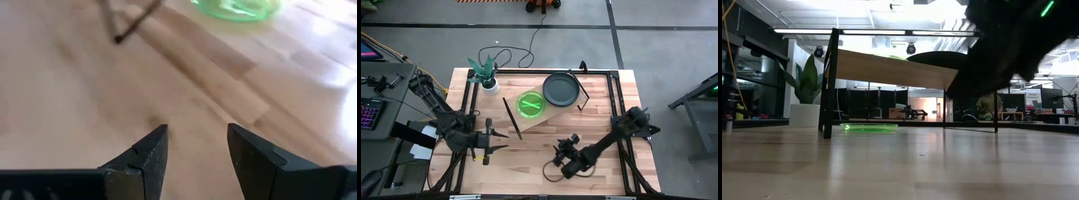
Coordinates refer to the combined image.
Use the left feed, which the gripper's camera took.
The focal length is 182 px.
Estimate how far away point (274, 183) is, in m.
0.061
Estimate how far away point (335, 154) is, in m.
0.168
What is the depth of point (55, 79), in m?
0.217
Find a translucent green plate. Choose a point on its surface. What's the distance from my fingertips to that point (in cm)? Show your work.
Where the fingertips would meet: pixel (199, 131), depth ≈ 10.9 cm
Translucent green plate: pixel (237, 8), depth ≈ 31.4 cm
Forward = object depth − fingertip depth = 31.4 − 10.9 = 20.5 cm
Right of the fingertips ≈ 8.6 cm
Down from the fingertips ≈ -17.9 cm
Total distance = √(forward² + right² + down²) = √(20.5² + 8.6² + (-17.9)²) = 28.5 cm
